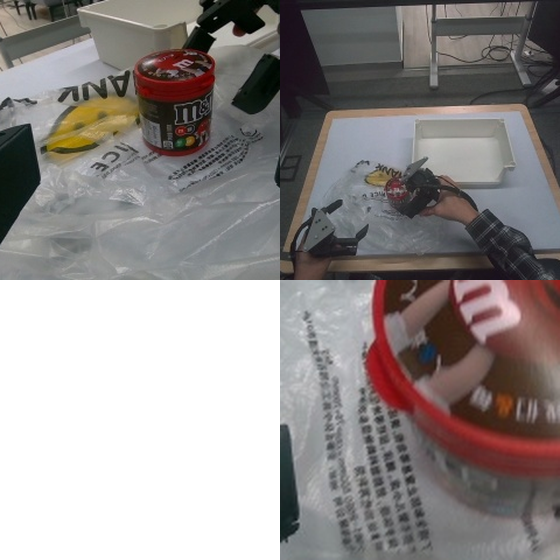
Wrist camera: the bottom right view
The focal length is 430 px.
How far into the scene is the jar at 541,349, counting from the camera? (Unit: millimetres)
Roughly 72 mm
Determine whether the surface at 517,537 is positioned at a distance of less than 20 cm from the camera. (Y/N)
Y
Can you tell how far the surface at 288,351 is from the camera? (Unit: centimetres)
Roughly 15.9 cm
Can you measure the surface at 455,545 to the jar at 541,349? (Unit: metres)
Roughly 0.082 m
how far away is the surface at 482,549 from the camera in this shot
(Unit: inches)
Roughly 5.2 in
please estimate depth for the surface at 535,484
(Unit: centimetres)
Roughly 8.9 cm
